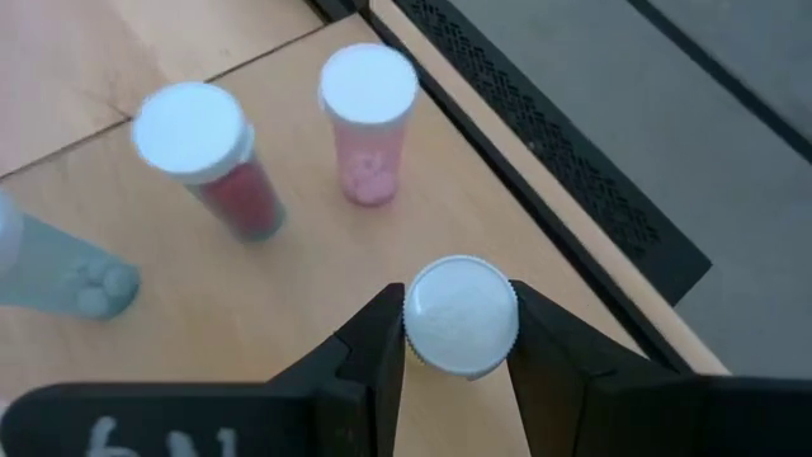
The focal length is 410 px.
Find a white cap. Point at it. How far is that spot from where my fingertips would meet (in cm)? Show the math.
Where the fingertips would meet: pixel (450, 300), depth ≈ 10.9 cm
White cap: pixel (461, 306), depth ≈ 8.8 cm
Forward = object depth - fingertip depth = 8.8 - 10.9 = -2.1 cm
Right of the fingertips ≈ 0.0 cm
Down from the fingertips ≈ -0.2 cm
Total distance = sqrt(forward^2 + right^2 + down^2) = sqrt((-2.1)^2 + 0.0^2 + (-0.2)^2) = 2.1 cm
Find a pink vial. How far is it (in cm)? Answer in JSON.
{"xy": [368, 84], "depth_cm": 11.0}
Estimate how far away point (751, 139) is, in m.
1.278
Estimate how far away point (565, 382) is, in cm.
6.8
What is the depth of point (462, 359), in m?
0.085
